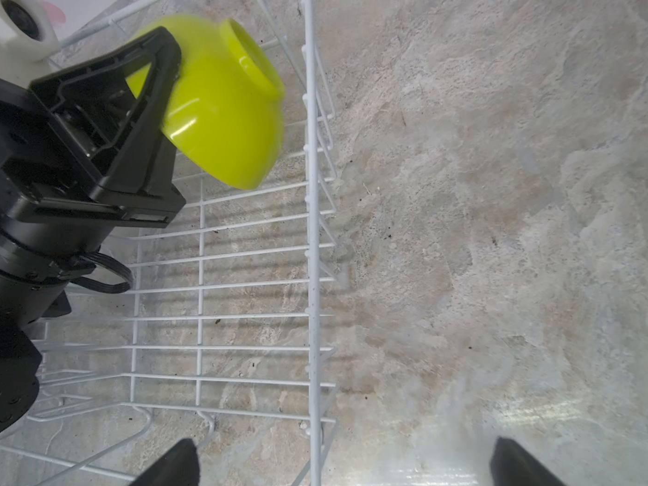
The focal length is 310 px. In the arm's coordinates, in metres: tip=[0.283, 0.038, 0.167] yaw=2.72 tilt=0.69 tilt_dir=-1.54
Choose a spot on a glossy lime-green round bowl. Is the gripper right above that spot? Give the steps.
Glossy lime-green round bowl: at (222, 122)
Where the gripper would land: (410, 377)
Gap right in the picture ≈ -0.088 m
Gap up in the picture ≈ 0.148 m
Picture right, in the arm's axes = (cos(yaw), sin(yaw)) = (cos(2.72), sin(2.72)) = (-0.912, 0.409)
Picture up, in the arm's axes = (-sin(yaw), cos(yaw)) = (-0.409, -0.912)
Move = gap right * picture right + gap up * picture up = -0.088 * (-0.912, 0.409) + 0.148 * (-0.409, -0.912) = (0.020, -0.171) m
Target = tip + move = (0.283, 0.038) + (0.020, -0.171) = (0.303, -0.133) m
Length of the move = sqrt(0.020^2 + (-0.171)^2) = 0.172 m
Lined up (within 0.02 m)? 0.172 >= 0.02, so no
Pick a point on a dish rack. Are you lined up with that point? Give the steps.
Dish rack: at (148, 367)
Where the gripper would land: (410, 377)
Gap right in the picture ≈ -0.276 m
Gap up in the picture ≈ -0.003 m
Picture right, in the arm's axes = (cos(yaw), sin(yaw)) = (cos(2.72), sin(2.72)) = (-0.912, 0.409)
Picture up, in the arm's axes = (-sin(yaw), cos(yaw)) = (-0.409, -0.912)
Move = gap right * picture right + gap up * picture up = -0.276 * (-0.912, 0.409) + (-0.003) * (-0.409, -0.912) = (0.253, -0.110) m
Target = tip + move = (0.283, 0.038) + (0.253, -0.110) = (0.536, -0.072) m
Length of the move = sqrt(0.253^2 + (-0.110)^2) = 0.276 m
Lined up (within 0.02 m)? 0.276 >= 0.02, so no
